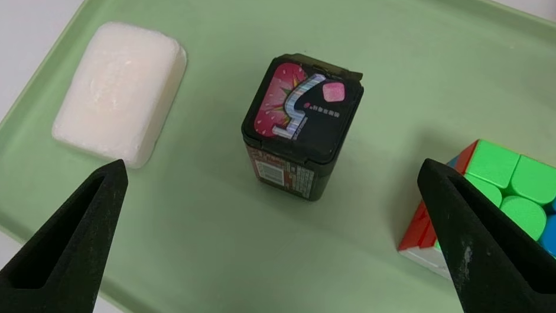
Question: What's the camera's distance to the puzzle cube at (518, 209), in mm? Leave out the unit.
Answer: 161

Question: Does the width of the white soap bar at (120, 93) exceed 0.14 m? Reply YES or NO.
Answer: NO

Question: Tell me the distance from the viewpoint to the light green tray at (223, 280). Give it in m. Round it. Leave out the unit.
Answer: 0.23

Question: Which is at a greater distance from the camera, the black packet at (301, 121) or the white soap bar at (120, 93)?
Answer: white soap bar

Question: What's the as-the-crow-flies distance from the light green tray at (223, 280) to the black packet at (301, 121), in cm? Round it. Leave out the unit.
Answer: 11

